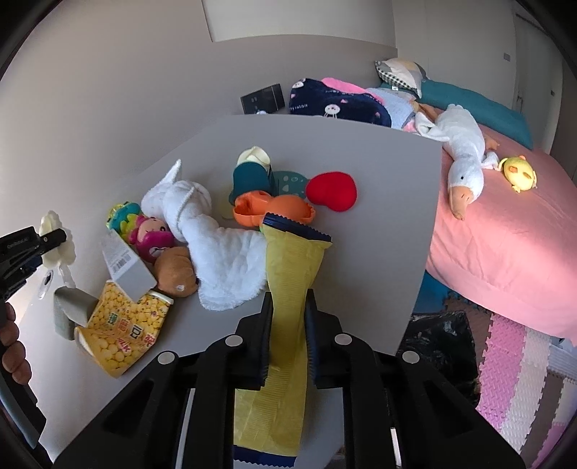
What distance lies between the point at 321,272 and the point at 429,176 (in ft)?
0.605

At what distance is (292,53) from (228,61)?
0.283 m

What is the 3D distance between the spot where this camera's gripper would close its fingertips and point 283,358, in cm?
3.7

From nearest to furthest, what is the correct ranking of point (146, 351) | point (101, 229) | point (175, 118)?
point (146, 351)
point (101, 229)
point (175, 118)

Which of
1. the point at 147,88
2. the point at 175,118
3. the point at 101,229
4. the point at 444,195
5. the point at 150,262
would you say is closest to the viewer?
the point at 150,262

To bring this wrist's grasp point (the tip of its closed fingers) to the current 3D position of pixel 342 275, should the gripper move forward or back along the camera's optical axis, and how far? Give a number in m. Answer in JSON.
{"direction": "forward", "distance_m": 0.027}

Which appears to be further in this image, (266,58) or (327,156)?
(266,58)

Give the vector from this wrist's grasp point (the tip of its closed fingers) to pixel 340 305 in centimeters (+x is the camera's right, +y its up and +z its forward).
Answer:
(3.4, -0.5, 1.2)

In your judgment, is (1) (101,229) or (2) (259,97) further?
(2) (259,97)

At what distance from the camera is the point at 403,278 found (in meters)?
0.145

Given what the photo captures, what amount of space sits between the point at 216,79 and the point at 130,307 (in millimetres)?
520

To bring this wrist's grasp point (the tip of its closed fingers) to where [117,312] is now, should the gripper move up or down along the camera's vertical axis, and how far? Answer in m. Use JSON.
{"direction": "down", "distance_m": 0.023}

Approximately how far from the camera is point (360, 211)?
0.195 m

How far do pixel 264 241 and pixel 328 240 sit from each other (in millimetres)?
47

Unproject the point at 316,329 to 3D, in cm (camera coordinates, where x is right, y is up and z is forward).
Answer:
(1.1, -3.6, 8.6)

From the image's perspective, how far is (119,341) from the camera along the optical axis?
120mm

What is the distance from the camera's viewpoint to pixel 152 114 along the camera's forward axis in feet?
1.077

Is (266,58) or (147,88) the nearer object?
(147,88)

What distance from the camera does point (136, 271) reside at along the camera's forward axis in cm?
12.6

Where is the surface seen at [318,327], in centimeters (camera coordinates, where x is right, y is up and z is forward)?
(1.3, -3.5, 8.8)

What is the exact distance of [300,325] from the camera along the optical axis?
0.107 meters

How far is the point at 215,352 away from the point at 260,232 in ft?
0.381

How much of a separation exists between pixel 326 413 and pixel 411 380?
0.238 ft

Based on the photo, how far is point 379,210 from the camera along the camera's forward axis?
192mm

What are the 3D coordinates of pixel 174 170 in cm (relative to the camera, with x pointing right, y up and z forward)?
(-13.4, 8.5, 22.3)

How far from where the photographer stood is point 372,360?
0.064m

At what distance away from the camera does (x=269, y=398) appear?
0.089 m
